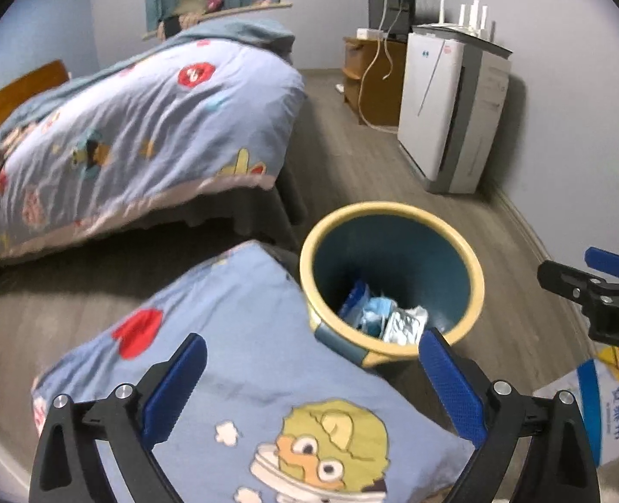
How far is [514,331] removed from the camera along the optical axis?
509 mm

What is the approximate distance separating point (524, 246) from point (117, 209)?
117.1 centimetres

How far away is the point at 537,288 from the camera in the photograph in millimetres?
587

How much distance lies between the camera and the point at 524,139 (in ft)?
1.978

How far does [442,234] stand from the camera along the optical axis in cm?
38.6

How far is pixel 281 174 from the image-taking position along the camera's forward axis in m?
0.554

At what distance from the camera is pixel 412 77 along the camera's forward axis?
0.808 metres

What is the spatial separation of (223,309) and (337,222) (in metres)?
0.210

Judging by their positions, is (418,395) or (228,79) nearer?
(228,79)

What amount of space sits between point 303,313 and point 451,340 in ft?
0.603

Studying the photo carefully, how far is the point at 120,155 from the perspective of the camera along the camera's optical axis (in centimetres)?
43.3

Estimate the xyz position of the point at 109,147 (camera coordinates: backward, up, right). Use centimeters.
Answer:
(-42.6, 23.2, -43.9)

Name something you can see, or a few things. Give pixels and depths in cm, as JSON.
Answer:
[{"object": "blue cartoon quilt", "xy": [133, 139], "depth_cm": 42.1}, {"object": "blue pillow", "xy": [245, 363], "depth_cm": 28.5}, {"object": "white box-shaped machine", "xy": [452, 113], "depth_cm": 65.9}, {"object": "trash bin", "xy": [480, 286], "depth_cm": 30.5}]

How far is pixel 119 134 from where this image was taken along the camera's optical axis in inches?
16.42

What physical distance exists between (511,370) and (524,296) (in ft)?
0.808

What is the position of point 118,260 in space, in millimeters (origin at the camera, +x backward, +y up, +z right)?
(-712, -24, -632)

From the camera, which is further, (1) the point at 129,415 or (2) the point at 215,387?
(2) the point at 215,387

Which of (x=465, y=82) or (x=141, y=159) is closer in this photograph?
(x=141, y=159)
